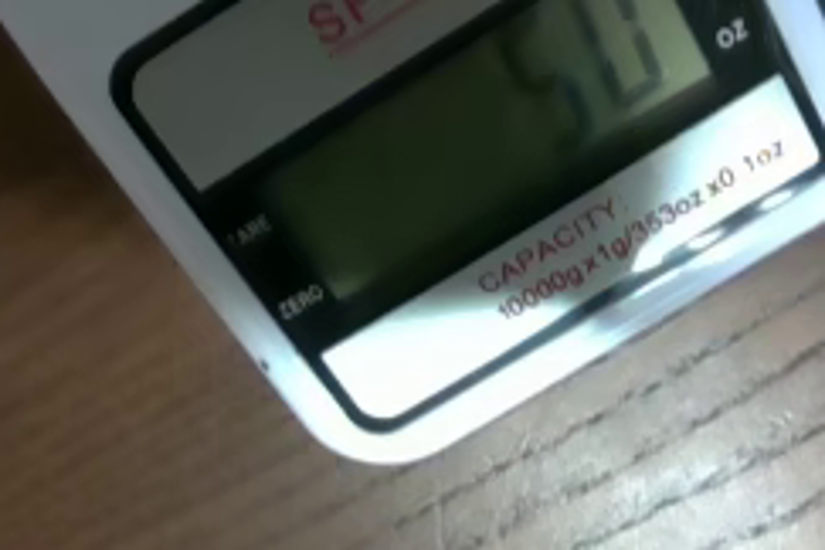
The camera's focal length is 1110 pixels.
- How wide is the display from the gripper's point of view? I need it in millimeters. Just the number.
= 19
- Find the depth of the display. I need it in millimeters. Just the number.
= 128
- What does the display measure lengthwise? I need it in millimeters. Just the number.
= 52
